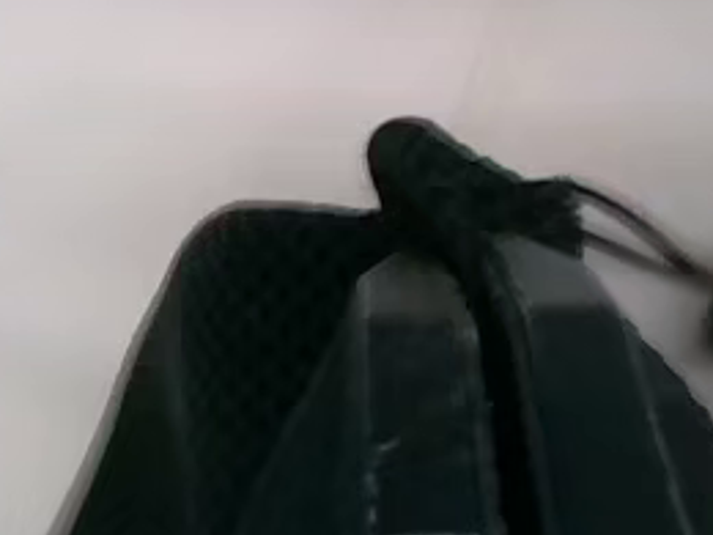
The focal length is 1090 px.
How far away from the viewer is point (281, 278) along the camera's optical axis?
0.114m

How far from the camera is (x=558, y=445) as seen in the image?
6.4 centimetres

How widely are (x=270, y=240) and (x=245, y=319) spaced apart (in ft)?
0.033

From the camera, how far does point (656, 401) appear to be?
6.9 cm

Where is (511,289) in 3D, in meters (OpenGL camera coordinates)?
(0.011, -0.001, -0.077)

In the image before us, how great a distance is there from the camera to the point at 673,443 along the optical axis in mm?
67

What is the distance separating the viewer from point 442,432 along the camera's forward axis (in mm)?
65

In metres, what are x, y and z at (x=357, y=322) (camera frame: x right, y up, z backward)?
(0.000, -0.004, -0.075)

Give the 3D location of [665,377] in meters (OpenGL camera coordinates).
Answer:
(0.020, -0.007, -0.071)

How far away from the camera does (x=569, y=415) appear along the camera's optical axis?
66mm

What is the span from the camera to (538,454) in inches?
2.51

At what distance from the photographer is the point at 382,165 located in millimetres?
112

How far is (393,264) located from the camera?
8.7cm
